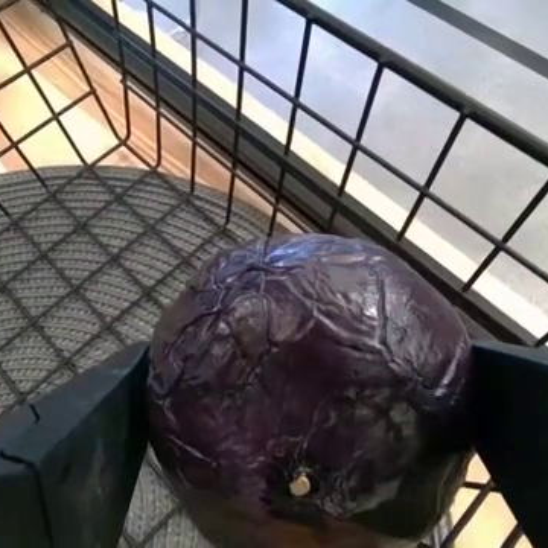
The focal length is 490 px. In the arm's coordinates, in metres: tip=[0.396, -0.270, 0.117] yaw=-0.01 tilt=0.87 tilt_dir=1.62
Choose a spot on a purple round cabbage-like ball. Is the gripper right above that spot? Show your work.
Purple round cabbage-like ball: at (311, 382)
Going straight down, the gripper lands at: (304, 359)
Error right in the picture ≈ -0.001 m
Error up in the picture ≈ -0.014 m
Picture right, in the arm's axes = (cos(yaw), sin(yaw)) = (cos(-0.01), sin(-0.01)) = (1.000, -0.010)
Picture up, in the arm's axes = (-sin(yaw), cos(yaw)) = (0.010, 1.000)
Move = error right · picture right + error up · picture up = -0.001 · (1.000, -0.010) + (-0.014) · (0.010, 1.000) = (-0.001, -0.014) m
Goal = tip + move = (0.396, -0.270) + (-0.001, -0.014) = (0.395, -0.284) m
Distance to move = √((-0.001)² + (-0.014)²) = 0.014 m
Lined up (within 0.02 m)? 0.014 < 0.02, so yes
